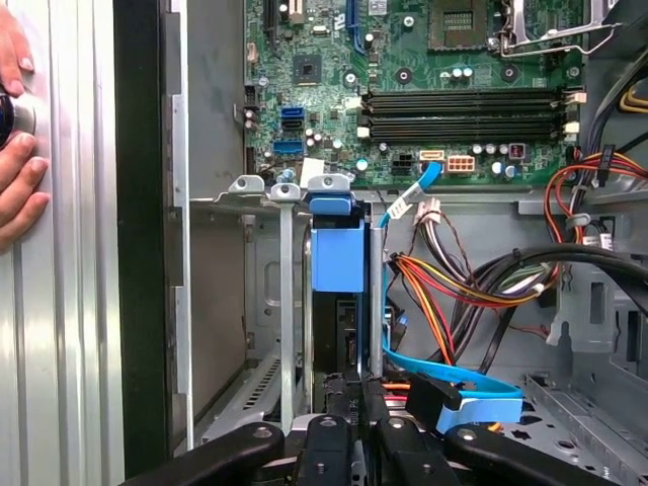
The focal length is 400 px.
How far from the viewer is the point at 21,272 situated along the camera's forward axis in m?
0.351

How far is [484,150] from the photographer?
0.286 meters

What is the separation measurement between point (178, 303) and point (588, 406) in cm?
26.8

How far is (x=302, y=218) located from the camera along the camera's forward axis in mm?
175

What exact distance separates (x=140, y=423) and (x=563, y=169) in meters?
0.283

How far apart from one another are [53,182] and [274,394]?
0.273 metres

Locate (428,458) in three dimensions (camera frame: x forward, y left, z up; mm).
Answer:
(86, -23, -46)

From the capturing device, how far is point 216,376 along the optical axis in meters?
0.240

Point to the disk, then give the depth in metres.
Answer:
(336, 328), 0.170 metres

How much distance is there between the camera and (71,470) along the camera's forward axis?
35.4 centimetres

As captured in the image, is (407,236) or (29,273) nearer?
(407,236)

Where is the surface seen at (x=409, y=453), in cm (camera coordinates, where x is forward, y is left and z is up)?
(9.0, -1.9, -4.6)

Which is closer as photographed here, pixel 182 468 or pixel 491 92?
pixel 182 468

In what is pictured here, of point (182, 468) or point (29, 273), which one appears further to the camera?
point (29, 273)

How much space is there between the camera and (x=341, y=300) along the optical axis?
0.169m

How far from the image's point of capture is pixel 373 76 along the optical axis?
0.293 meters

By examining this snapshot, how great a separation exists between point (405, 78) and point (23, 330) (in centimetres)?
38.8

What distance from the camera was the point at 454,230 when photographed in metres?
0.302

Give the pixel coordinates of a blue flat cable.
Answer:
(476,411)
